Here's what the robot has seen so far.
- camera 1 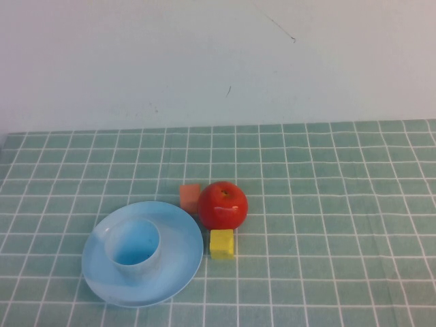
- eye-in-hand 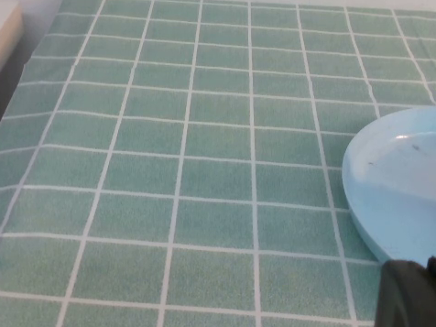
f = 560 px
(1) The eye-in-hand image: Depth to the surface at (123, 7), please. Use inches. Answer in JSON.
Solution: {"result_in": 22.3}
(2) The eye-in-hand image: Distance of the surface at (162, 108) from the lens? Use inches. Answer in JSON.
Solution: {"result_in": 17.5}
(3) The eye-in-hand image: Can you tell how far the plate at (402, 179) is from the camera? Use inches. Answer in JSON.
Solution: {"result_in": 16.1}
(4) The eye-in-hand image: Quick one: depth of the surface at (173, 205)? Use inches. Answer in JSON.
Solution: {"result_in": 14.4}
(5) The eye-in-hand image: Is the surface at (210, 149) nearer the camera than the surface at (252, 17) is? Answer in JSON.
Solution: {"result": true}
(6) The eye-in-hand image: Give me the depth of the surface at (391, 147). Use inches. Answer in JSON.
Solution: {"result_in": 17.1}
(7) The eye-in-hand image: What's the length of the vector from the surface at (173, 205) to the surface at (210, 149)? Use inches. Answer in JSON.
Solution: {"result_in": 2.6}
